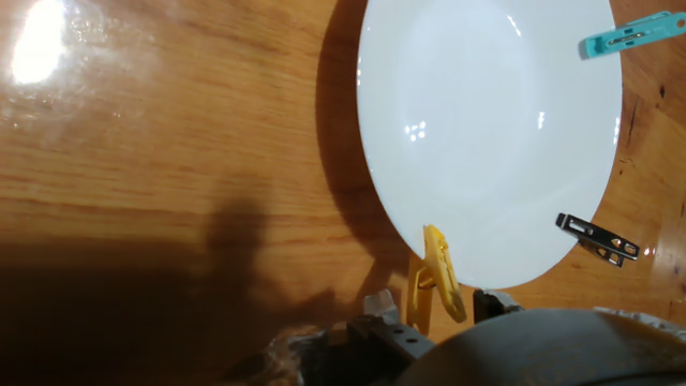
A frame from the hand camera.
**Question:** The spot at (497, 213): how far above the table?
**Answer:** 1.7 cm

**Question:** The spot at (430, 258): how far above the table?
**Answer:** 4.0 cm

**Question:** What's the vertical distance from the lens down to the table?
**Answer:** 20.4 cm

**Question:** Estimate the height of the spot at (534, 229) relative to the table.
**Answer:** 2.7 cm

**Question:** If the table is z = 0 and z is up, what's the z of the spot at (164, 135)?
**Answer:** 0.0 cm

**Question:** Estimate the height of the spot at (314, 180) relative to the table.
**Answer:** 0.0 cm

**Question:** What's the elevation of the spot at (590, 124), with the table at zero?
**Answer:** 2.8 cm

